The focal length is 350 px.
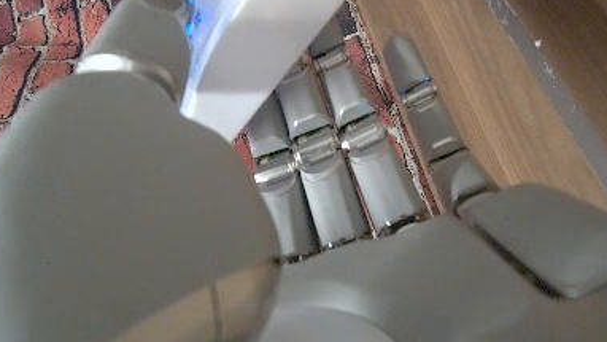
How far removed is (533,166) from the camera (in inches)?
12.28

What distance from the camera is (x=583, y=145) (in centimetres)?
25.8

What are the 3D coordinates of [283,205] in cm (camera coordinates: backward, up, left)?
(-11.7, -1.0, 0.7)

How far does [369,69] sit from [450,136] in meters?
0.525

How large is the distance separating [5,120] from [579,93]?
2.487ft

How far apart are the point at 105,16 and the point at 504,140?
756mm

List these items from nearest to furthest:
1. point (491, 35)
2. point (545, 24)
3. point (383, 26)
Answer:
1. point (545, 24)
2. point (491, 35)
3. point (383, 26)

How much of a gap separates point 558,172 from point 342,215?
261 mm

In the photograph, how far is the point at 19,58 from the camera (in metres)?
0.659

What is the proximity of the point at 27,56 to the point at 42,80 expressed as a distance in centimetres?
8.6

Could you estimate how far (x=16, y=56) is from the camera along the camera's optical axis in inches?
26.04

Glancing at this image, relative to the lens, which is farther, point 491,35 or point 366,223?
point 491,35

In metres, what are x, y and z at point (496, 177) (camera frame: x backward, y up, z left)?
(-0.365, -0.005, -0.197)

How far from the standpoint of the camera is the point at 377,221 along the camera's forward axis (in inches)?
4.18

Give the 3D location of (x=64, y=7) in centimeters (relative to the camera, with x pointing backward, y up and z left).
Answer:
(-72.4, 31.8, 50.4)

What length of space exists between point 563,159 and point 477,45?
131 mm

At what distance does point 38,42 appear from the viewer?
712mm

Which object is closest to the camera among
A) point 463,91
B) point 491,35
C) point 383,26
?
point 491,35

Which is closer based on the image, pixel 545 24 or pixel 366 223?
pixel 366 223

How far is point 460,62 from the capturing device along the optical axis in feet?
1.254

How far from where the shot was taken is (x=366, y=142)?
11.7 centimetres

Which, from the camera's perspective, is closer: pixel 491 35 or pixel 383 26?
pixel 491 35

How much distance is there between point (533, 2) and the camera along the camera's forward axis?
272mm
